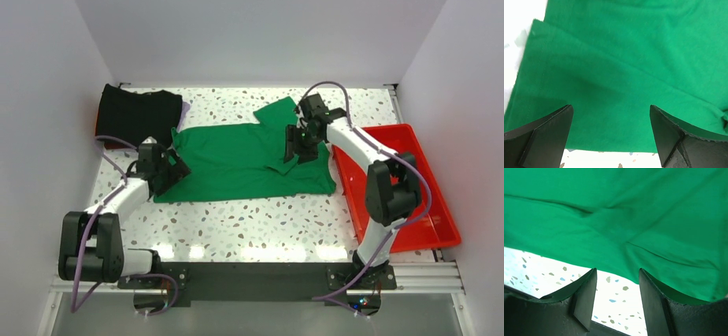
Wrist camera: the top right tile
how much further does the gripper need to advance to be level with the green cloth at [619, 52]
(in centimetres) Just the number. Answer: 6.1
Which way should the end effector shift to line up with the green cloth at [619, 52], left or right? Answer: right
